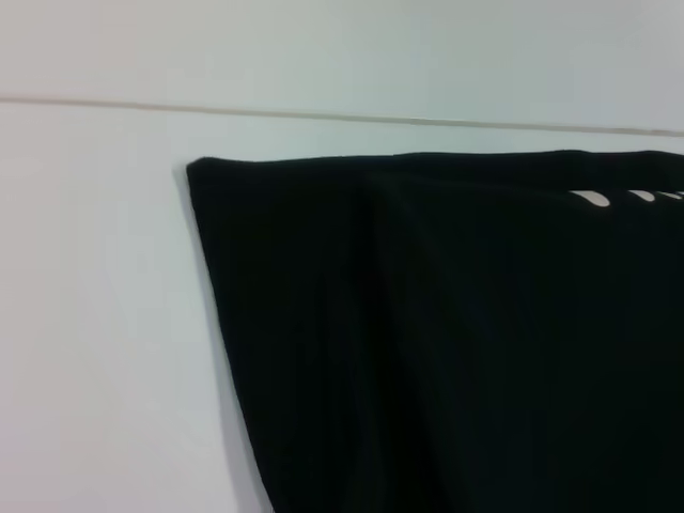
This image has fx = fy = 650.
Input: ok so the spot at pixel column 332, row 410 and the spot at pixel column 293, row 212, which one is further away from the camera in this shot
Output: The spot at pixel column 293, row 212.
Input: whats closer to the camera the spot at pixel column 216, row 413 or the spot at pixel column 171, row 110
Output: The spot at pixel column 216, row 413.
Input: What is the depth value of the spot at pixel column 183, row 224 in millimetres?
Output: About 269 millimetres.
Input: I want to know how far the shirt at column 428, row 342 is from the camera. Answer in millimetres.
Output: About 253 millimetres.
Input: depth check: the spot at pixel column 206, row 368 beyond the spot at pixel column 176, row 87?
Output: No.
Input: Compute the norm of the vector from the spot at pixel column 176, row 87 to the shirt at column 428, row 342. Answer in millimetres.
Output: About 167 millimetres.
Input: Estimate the real-world distance between the spot at pixel column 171, row 110 and the spot at pixel column 216, row 413. Answer in millimetres.
Output: About 145 millimetres.
